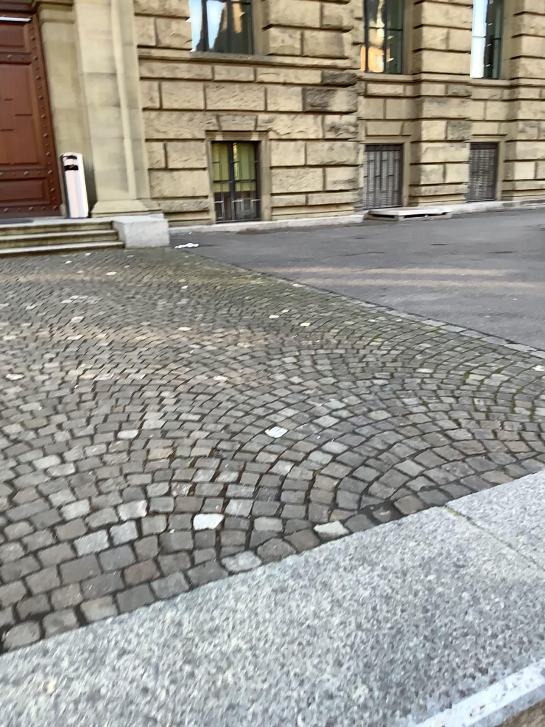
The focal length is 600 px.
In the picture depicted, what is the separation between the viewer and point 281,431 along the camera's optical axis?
2605 mm

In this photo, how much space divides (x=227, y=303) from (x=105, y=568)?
336 centimetres

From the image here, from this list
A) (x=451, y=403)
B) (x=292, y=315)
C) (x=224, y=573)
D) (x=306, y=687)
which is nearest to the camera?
(x=306, y=687)

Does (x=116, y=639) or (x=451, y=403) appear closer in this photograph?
(x=116, y=639)

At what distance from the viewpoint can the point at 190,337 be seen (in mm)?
4031

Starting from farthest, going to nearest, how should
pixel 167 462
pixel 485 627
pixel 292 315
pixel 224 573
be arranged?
pixel 292 315
pixel 167 462
pixel 224 573
pixel 485 627

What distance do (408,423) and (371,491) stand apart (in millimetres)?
615

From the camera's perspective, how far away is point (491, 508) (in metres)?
1.97

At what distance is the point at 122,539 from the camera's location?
1875 millimetres

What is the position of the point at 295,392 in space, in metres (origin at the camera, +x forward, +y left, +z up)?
(3.06, -0.12, -0.18)

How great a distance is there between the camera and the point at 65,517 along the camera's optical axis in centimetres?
201

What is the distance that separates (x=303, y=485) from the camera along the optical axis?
85.5 inches

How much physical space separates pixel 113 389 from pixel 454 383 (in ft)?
5.79

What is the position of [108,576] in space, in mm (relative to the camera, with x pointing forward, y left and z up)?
(1709, 465, -628)

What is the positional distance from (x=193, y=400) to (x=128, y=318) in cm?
182

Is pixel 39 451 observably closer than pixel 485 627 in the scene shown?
No

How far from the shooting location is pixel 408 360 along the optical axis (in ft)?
11.4

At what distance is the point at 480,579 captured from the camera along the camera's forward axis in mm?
1632

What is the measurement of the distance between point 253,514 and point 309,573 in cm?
36

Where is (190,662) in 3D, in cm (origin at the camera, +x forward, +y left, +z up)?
(140, 19, -71)

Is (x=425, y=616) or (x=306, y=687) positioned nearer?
(x=306, y=687)

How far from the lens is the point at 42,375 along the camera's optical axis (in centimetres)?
337

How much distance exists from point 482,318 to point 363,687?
3437 mm
